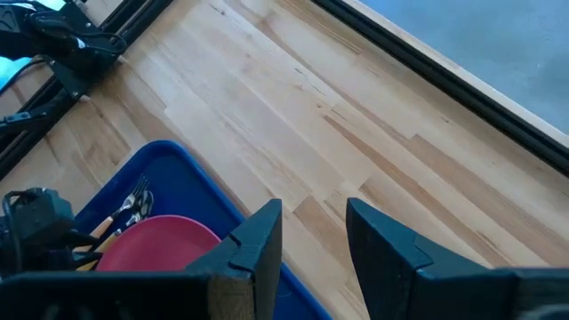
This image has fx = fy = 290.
Camera distance of the spot at (500, 164)?
A: 0.374 m
B: 0.204 m
C: 0.687 m
D: 0.111 m
Answer: A: 0.374 m
In this picture, how far from the camera is the spot at (30, 186)?
A: 0.254 m
B: 0.557 m
Answer: B: 0.557 m
For this image, determine the depth of the spot at (336, 29).
A: 0.886 m
B: 0.473 m
Answer: B: 0.473 m
Estimate depth: the spot at (122, 109).
A: 0.544 m
B: 0.205 m
C: 0.887 m
D: 0.334 m
Answer: A: 0.544 m
Find the real distance, not the image one, between the spot at (30, 186) and the spot at (500, 164).
A: 0.490 m
B: 0.803 m
Answer: B: 0.803 m
I want to know how far the spot at (440, 18) is from the spot at (446, 127).
A: 0.858 m
B: 0.432 m
C: 0.609 m
D: 1.208 m
Answer: D: 1.208 m
Check whether the distance from the camera to the spot at (17, 27) exceeds 0.3 m.
A: Yes
B: No
Answer: A: Yes
Need the closer of the spot at (440, 18) and the spot at (446, 127) to the camera.
A: the spot at (440, 18)
B: the spot at (446, 127)
Answer: B: the spot at (446, 127)
